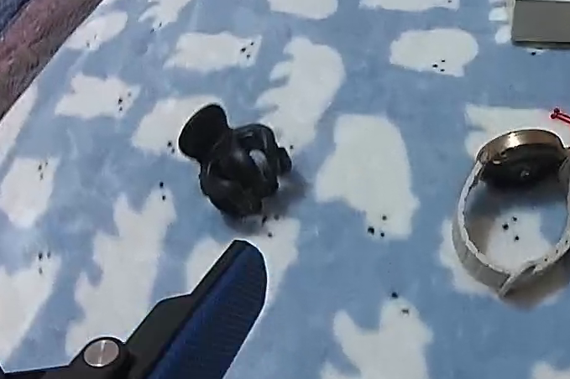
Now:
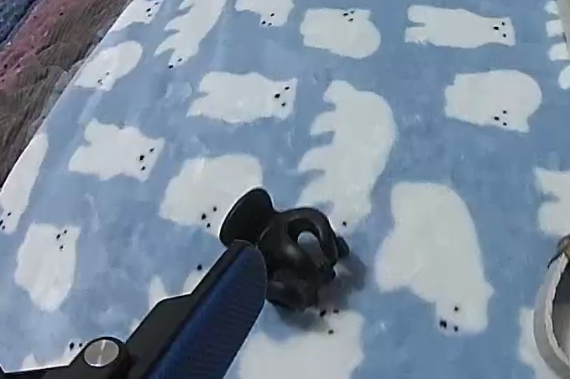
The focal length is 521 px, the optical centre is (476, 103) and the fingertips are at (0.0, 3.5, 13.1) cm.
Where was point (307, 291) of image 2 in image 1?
[252, 197]
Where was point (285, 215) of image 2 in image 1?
[237, 131]
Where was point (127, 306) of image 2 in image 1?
[94, 217]
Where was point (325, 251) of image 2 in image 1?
[269, 161]
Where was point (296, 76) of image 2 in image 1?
[261, 34]
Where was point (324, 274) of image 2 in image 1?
[268, 184]
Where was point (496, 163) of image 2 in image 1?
[430, 100]
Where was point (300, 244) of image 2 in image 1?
[249, 156]
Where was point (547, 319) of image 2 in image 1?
[461, 222]
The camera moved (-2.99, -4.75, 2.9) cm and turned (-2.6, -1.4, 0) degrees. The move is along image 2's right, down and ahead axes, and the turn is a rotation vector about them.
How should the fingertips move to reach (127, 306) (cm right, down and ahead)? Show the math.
Match in image 1: (94, 217)
Lens distortion: too large to triangulate
Depth by eye ≈ 20.0 cm
Right of the camera ≈ -17.3 cm
Down from the camera ≈ 10.1 cm
Offset = (right, down, depth) − fingertips = (-17.3, 10.1, 20.0) − (0.0, 3.5, 13.1) = (-17.3, 6.6, 6.9) cm
Would closing now pinch that exact spot? no
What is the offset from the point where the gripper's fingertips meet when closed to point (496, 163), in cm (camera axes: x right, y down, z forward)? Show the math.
Match in image 1: (430, 100)
Lens distortion: small
Without the rotation = (430, 100) rotated by (2.6, 1.4, 0) degrees = (443, 76)
Shift in y = 76 − 163 = -87 px
Pixels from centre = 76 − 103 = -27 px
Depth = (focal length × move down − pixels from centre × move ahead) / shift = (521 × (-4.75) − (-27) × 2.9) / (-87) = (-2474.75 − (-78.3)) / (-87) = -2396.45 / (-87) = 27.5 cm
Right of the camera = (x − centre x) × depth / focal length = (496 − 476) × 27.5 / 521 = 1.1 cm
Down from the camera = (y − centre y) × depth / focal length = (163 − 103) × 27.5 / 521 = 3.2 cm
Offset = (right, down, depth) − fingertips = (1.1, 3.2, 27.5) − (0.0, 3.5, 13.1) = (1.1, -0.3, 14.4) cm
Would closing now pinch that exact spot? no
